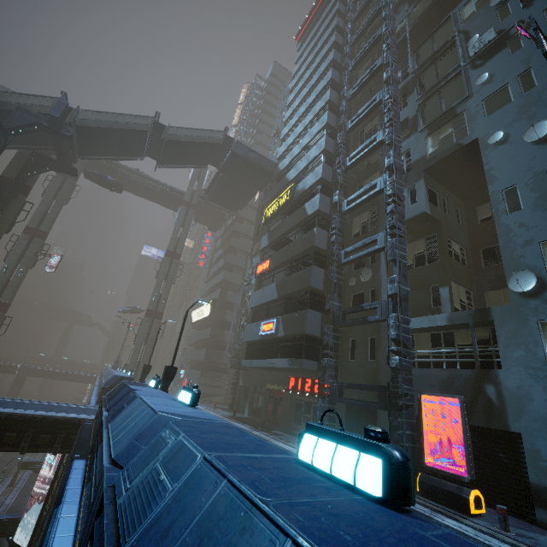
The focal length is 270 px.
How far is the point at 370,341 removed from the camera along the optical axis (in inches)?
630

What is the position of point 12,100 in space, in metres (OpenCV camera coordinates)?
(-19.90, -13.19, 20.84)

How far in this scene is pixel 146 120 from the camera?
26203mm

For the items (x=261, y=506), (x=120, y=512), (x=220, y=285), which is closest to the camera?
(x=261, y=506)

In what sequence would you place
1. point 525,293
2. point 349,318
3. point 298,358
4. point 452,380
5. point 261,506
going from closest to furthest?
point 261,506 → point 525,293 → point 452,380 → point 298,358 → point 349,318

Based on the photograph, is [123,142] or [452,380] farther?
[123,142]

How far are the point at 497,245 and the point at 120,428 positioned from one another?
19.9 meters

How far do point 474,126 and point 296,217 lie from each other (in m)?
12.3

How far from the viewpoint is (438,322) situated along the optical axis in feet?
42.1

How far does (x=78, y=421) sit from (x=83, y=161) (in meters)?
35.6

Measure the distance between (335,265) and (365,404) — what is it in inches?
326

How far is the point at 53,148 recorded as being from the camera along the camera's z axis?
25156 millimetres

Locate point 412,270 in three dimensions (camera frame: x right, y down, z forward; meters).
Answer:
(8.47, -0.18, 16.67)

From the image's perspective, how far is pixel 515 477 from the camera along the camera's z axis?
910cm

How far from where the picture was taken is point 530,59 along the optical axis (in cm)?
1305

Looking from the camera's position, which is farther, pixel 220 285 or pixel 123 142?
pixel 220 285

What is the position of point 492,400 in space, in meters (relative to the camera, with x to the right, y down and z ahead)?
(8.17, 4.73, 10.19)

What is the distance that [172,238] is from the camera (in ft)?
134

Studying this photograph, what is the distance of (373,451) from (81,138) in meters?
31.3

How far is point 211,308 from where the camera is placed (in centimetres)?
4088

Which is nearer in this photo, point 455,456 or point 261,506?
point 261,506

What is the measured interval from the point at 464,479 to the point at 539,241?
8993mm

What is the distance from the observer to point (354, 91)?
23078mm
